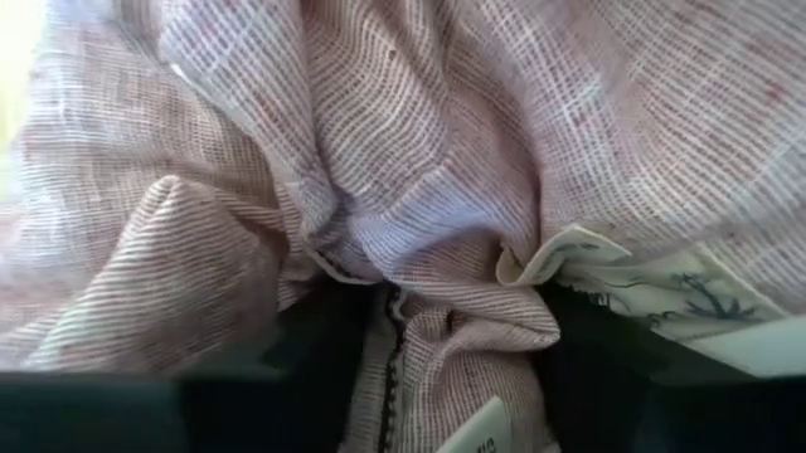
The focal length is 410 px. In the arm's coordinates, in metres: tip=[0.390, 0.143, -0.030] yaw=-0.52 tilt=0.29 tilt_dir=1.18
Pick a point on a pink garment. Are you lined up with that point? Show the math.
Pink garment: pixel (441, 315)
Going straight down, the gripper lands at: (443, 297)
Offset right in the image ≈ -0.001 m
Offset up in the image ≈ 0.003 m
Image right, in the arm's axes = (cos(yaw), sin(yaw)) = (cos(-0.52), sin(-0.52)) = (0.868, -0.497)
Image up, in the arm's axes = (-sin(yaw), cos(yaw)) = (0.497, 0.868)
Move = offset right × image right + offset up × image up = -0.001 × (0.868, -0.497) + 0.003 × (0.497, 0.868) = (0.001, 0.003) m
New position = tip + move = (0.390, 0.143) + (0.001, 0.003) = (0.391, 0.146) m
Length of the move = √(0.001² + 0.003²) = 0.003 m
Lined up (within 0.02 m)? 0.003 < 0.02, so yes
